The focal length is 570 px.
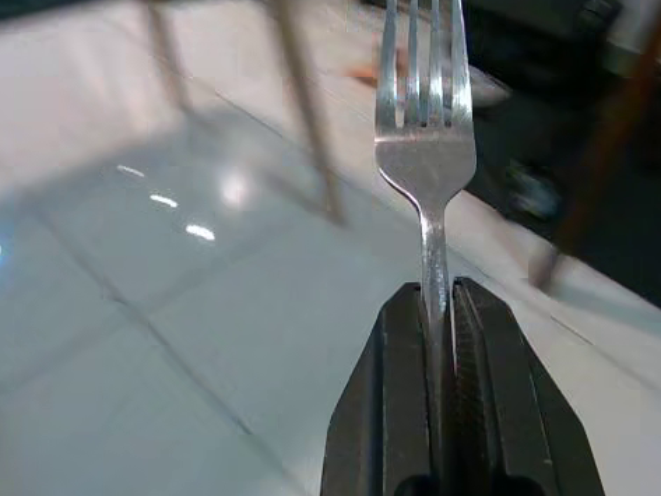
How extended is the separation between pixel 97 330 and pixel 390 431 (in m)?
1.004

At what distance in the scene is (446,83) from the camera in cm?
13.2

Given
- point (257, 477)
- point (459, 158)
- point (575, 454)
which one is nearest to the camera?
point (575, 454)

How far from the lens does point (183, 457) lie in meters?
0.851

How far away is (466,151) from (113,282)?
1.022 metres

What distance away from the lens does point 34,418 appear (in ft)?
2.942

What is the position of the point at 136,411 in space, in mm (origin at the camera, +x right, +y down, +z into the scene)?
(-293, 248, 893)

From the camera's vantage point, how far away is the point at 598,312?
1.037 meters

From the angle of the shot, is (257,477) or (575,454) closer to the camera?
(575,454)

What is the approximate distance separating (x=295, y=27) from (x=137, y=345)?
57.8 cm

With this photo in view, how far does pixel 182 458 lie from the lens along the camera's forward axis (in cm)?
85.0

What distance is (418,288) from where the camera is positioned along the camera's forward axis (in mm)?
101

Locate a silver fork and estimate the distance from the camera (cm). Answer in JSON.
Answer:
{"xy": [424, 123], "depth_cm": 12.8}

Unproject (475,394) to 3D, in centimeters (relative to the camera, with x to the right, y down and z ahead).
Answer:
(2.0, 2.0, 7.6)

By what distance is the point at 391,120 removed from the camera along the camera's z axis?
0.131m

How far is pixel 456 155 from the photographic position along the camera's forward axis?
123 millimetres

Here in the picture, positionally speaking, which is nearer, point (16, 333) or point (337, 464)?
point (337, 464)

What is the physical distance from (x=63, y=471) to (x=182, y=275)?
1.184 ft
